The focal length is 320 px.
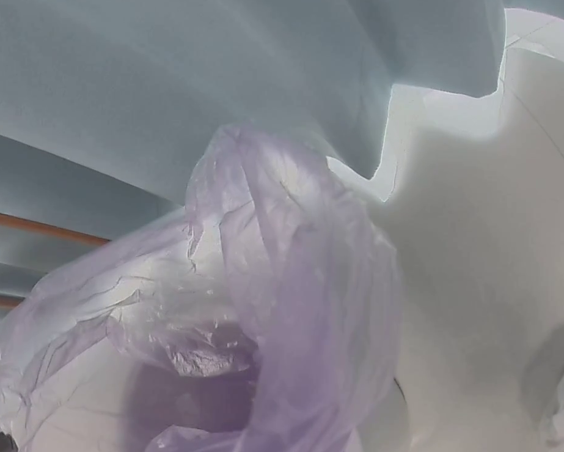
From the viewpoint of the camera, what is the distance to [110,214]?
1.377 feet

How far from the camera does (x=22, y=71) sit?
220 millimetres

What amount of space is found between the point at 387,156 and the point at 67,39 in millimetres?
389

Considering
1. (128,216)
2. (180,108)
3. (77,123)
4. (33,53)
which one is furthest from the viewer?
(128,216)

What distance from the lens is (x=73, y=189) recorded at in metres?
0.371

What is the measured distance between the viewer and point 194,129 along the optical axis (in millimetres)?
371

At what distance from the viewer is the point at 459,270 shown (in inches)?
13.75

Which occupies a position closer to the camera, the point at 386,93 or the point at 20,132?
the point at 20,132

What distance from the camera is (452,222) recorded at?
1.208 ft

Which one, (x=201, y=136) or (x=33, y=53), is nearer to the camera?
(x=33, y=53)

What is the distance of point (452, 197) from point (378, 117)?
12.4cm

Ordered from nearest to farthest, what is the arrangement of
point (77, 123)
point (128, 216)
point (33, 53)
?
point (33, 53), point (77, 123), point (128, 216)

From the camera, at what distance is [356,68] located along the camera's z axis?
1.130 feet

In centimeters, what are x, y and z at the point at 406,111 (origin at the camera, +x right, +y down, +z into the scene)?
(17.0, -15.4, 43.3)

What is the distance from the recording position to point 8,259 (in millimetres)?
437

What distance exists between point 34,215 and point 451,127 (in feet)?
1.778

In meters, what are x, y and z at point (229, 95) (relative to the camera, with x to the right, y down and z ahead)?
(-0.056, -0.158, 0.379)

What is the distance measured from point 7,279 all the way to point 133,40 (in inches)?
21.04

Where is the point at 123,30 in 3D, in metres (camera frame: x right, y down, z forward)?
(-0.139, -0.200, 0.269)

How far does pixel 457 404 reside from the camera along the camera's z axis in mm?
296

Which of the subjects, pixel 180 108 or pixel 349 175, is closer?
pixel 180 108

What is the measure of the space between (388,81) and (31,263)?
66.7cm

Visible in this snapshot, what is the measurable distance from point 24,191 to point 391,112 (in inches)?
19.29
